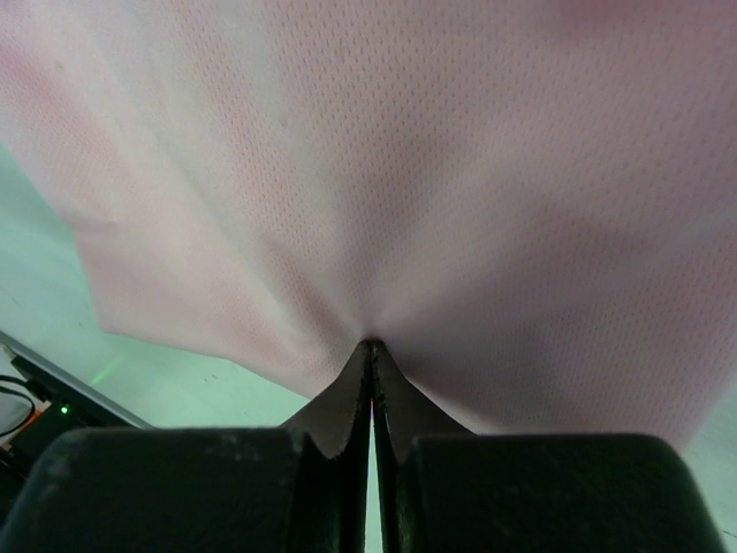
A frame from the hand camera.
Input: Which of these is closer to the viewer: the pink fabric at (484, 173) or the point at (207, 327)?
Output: The pink fabric at (484, 173).
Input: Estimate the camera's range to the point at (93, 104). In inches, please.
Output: Looks like 5.0 in.
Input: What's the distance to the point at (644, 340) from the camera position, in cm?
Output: Roughly 9.9 cm.
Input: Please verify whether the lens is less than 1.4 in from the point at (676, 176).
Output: nope
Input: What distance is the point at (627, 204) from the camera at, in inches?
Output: 3.1 in.
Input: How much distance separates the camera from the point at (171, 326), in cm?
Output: 18.6 cm.
